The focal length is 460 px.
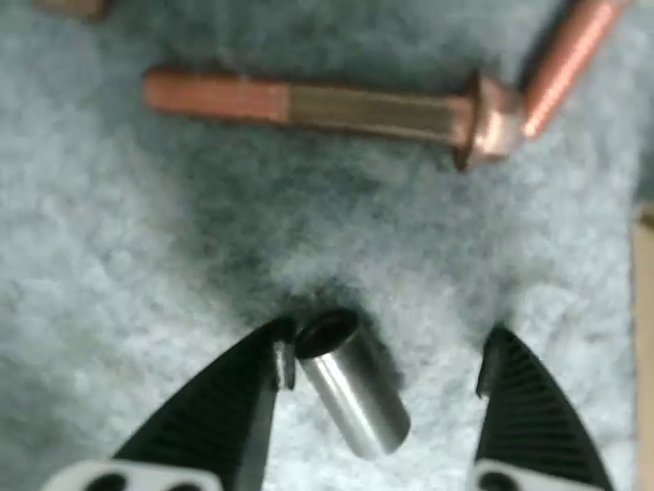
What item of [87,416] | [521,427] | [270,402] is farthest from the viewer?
[87,416]

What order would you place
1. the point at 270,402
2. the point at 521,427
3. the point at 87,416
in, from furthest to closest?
the point at 87,416 → the point at 270,402 → the point at 521,427

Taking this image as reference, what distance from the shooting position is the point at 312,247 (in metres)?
0.12

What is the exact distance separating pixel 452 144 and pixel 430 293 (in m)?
0.04

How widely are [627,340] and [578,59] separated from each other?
81mm

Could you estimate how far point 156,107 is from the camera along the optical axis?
101 millimetres

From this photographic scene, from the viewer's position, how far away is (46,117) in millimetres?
105

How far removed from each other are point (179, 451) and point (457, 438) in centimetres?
9.4

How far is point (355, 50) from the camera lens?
0.335 ft

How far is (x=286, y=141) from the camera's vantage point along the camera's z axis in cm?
11.0

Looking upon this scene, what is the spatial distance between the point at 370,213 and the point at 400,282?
0.070 feet

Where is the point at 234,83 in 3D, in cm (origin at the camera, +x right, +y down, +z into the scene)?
(-2.2, -3.5, 9.9)

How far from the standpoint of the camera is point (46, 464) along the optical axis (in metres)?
0.14

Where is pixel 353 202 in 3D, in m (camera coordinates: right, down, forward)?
(0.003, -0.011, 0.116)

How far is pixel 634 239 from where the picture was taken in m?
0.12

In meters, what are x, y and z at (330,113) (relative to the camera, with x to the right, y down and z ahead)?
(-0.002, -0.029, 0.100)

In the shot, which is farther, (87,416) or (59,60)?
(87,416)

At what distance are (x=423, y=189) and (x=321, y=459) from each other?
92 mm

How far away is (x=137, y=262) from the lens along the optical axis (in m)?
0.12

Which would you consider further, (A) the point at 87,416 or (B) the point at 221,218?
(A) the point at 87,416

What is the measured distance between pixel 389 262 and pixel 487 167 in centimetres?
3.4

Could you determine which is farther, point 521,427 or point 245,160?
point 245,160

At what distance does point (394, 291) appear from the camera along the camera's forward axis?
12.5 cm
